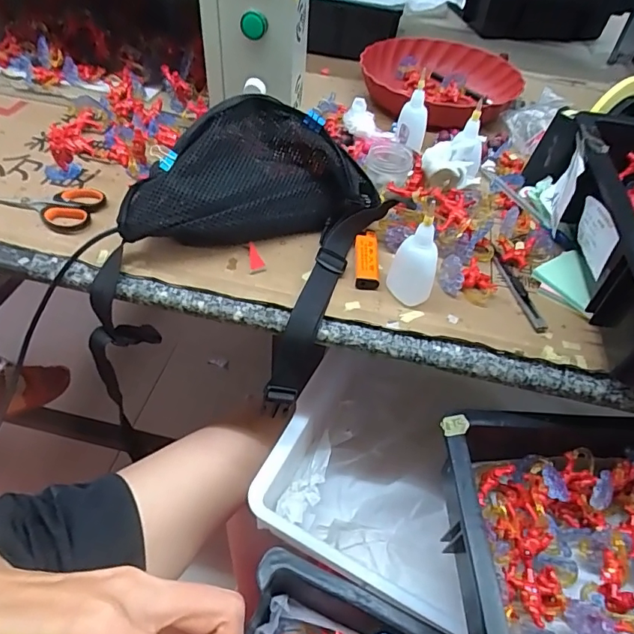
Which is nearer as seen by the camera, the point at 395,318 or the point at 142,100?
the point at 395,318

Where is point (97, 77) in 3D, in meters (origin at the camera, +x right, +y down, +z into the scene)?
(-0.323, -0.352, 0.702)

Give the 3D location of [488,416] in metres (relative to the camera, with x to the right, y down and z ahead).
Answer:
(0.161, 0.093, 0.448)

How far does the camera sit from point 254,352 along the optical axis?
1.314m

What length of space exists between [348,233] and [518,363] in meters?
0.204

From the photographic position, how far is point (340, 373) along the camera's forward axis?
2.000 ft

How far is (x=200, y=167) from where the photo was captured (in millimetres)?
453

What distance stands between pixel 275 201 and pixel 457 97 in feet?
1.577

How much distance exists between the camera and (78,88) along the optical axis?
2.256ft

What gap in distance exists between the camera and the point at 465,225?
49.0 cm

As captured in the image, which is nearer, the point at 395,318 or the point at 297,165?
the point at 395,318

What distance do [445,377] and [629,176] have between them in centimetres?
33.1

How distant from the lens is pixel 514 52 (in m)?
1.093

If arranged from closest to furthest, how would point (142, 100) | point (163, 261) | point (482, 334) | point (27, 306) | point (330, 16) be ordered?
point (482, 334) < point (163, 261) < point (142, 100) < point (330, 16) < point (27, 306)

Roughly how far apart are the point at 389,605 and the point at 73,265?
0.442m

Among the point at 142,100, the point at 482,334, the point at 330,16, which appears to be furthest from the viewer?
the point at 330,16

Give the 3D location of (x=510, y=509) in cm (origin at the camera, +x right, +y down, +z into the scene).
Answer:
(18.2, 18.1, 45.0)

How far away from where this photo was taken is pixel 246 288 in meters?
0.459

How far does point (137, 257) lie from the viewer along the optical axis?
1.583 ft

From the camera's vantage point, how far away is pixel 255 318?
44.7 cm

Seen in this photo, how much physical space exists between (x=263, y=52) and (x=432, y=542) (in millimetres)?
608

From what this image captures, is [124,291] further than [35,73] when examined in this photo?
No

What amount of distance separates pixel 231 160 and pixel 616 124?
425mm
